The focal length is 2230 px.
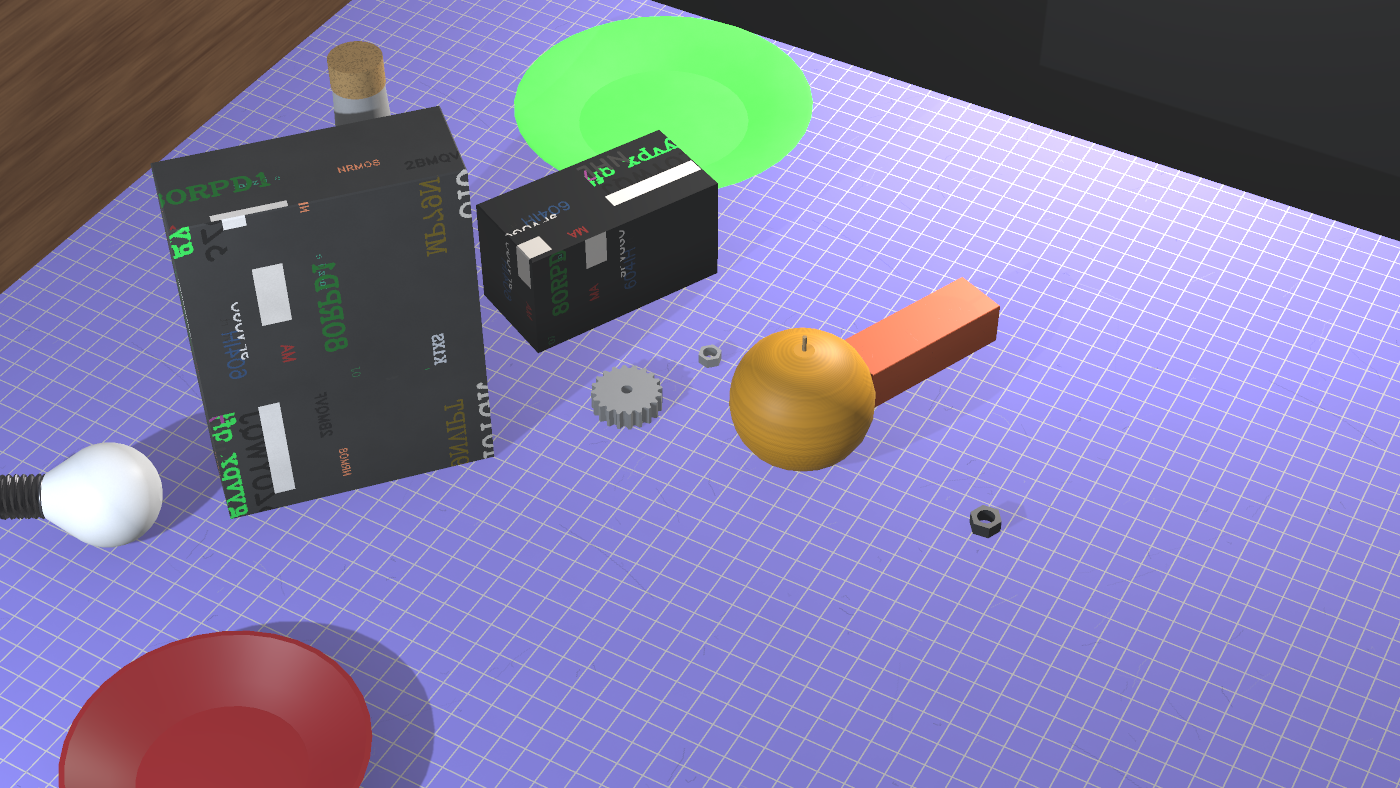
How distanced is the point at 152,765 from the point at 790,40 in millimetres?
858

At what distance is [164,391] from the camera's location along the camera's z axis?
134.7 cm

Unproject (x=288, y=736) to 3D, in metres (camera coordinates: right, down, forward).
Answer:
(-0.213, 0.177, 1.155)

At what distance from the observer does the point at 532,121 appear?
1.51m

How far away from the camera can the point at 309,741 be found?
1.15 metres

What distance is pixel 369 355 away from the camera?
4.006ft

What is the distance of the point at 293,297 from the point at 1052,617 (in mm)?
444

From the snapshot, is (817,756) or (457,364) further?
(457,364)

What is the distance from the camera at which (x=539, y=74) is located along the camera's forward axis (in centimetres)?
154.9

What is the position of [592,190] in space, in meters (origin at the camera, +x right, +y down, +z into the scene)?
(-0.066, -0.125, 1.366)

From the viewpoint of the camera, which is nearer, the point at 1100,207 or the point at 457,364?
the point at 457,364

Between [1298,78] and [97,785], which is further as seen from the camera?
[1298,78]

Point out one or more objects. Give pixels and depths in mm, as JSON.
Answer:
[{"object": "block", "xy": [926, 337], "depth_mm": 1337}, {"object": "plate", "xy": [667, 89], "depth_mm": 1559}]

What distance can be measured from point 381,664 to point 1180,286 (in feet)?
1.86

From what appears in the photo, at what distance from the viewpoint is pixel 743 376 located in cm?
126.5

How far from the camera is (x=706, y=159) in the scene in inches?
59.15

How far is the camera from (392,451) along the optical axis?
1.27m

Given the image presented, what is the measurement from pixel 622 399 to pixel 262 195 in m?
0.27
